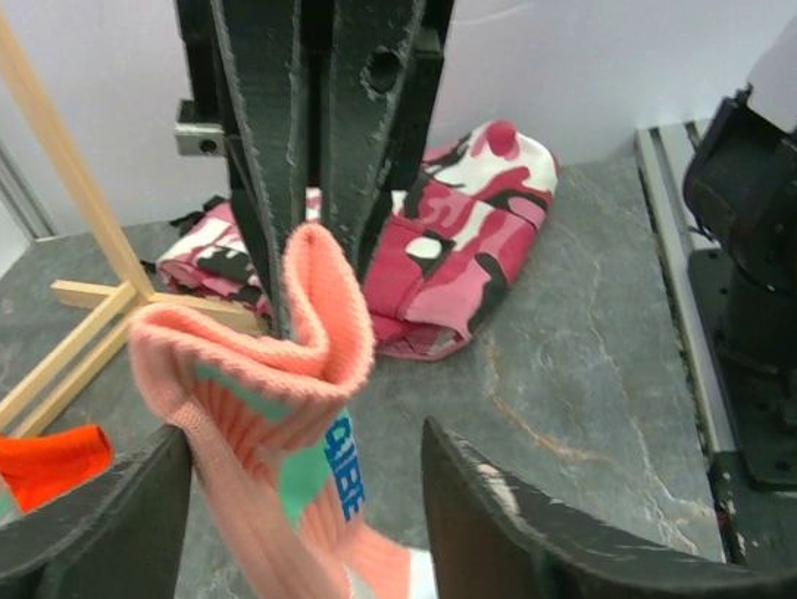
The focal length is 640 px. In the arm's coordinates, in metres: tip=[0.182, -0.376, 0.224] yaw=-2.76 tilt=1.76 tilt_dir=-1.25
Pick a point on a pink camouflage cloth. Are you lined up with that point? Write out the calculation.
Pink camouflage cloth: pixel (466, 220)
Where the gripper would land, going straight down: below the picture
Gap right in the picture ≈ 0.082 m
Gap up in the picture ≈ 0.362 m
Picture right, in the arm's axes = (cos(yaw), sin(yaw)) = (cos(-2.76), sin(-2.76)) = (-0.928, -0.372)
Picture up, in the arm's axes = (-sin(yaw), cos(yaw)) = (0.372, -0.928)
Move = gap right × picture right + gap up × picture up = 0.082 × (-0.928, -0.372) + 0.362 × (0.372, -0.928) = (0.059, -0.366) m
Goal = tip + move = (0.182, -0.376) + (0.059, -0.366) = (0.241, -0.742) m
Distance to move = √(0.059² + (-0.366)²) = 0.371 m
Lined up (within 0.02 m)? 0.371 ≥ 0.02, so no
